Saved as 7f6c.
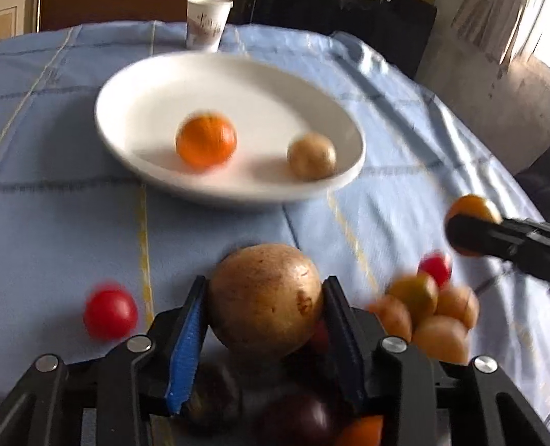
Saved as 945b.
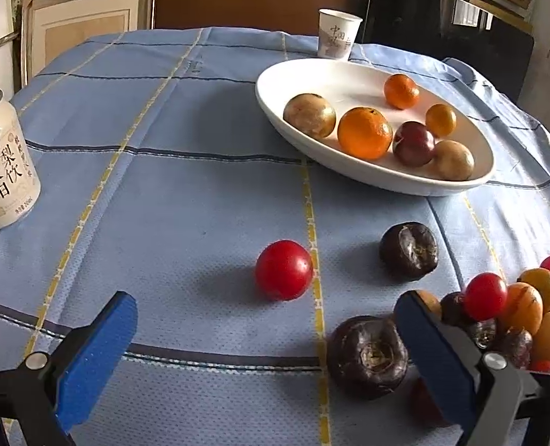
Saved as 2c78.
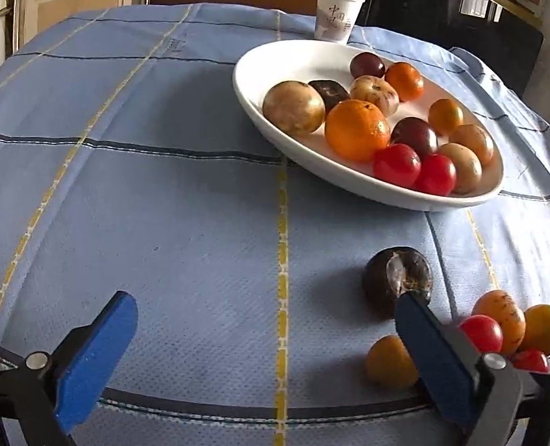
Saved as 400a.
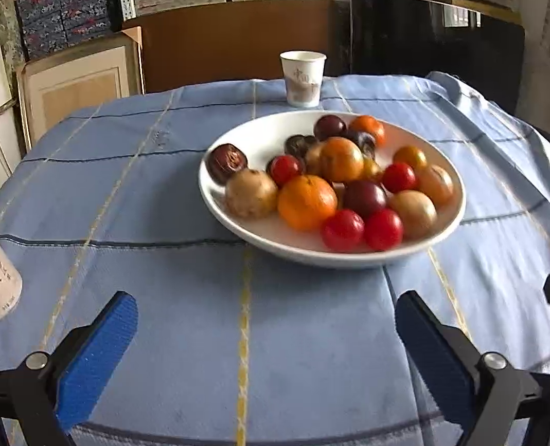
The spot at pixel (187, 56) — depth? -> The spot at pixel (187, 56) sits 1135 mm from the camera.
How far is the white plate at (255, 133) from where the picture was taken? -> From where the picture was taken, the white plate at (255, 133) is about 363 mm away.
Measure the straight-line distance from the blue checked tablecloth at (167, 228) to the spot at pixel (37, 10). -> In the real scene, the blue checked tablecloth at (167, 228) and the spot at pixel (37, 10) are separated by 1560 mm, point to point.
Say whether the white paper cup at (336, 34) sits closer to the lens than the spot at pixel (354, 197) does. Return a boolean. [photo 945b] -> false
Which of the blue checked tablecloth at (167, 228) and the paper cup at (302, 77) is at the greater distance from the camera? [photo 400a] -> When the blue checked tablecloth at (167, 228) and the paper cup at (302, 77) are compared by camera distance, the farther is the paper cup.
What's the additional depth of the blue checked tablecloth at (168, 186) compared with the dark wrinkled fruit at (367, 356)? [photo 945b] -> The camera's distance to the blue checked tablecloth at (168, 186) is greater than its distance to the dark wrinkled fruit at (367, 356) by 89 mm.
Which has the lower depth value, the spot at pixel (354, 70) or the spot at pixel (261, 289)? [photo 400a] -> Comparing how far the spot at pixel (354, 70) and the spot at pixel (261, 289) are from the camera, the nearer is the spot at pixel (261, 289).
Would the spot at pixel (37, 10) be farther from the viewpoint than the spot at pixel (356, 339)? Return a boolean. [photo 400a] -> true
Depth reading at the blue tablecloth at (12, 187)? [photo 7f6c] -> Along the camera's viewing axis, the blue tablecloth at (12, 187) is 192 mm out.
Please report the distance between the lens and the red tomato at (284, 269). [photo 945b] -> The image puts the red tomato at (284, 269) at a depth of 159 mm.
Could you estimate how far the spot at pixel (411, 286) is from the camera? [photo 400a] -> From the lens, the spot at pixel (411, 286) is about 226 mm away.
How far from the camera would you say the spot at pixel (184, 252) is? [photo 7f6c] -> By my estimate, the spot at pixel (184, 252) is 205 mm from the camera.
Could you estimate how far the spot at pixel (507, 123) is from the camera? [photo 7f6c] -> The spot at pixel (507, 123) lies at roughly 1153 mm from the camera.
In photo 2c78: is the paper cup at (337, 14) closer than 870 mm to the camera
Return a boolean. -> true
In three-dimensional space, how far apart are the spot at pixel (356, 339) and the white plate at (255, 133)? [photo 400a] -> The white plate at (255, 133) lies at a distance from the spot at pixel (356, 339) of about 259 mm.
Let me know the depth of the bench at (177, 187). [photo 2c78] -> Relative to the camera, the bench at (177, 187) sits at a depth of 196 mm.
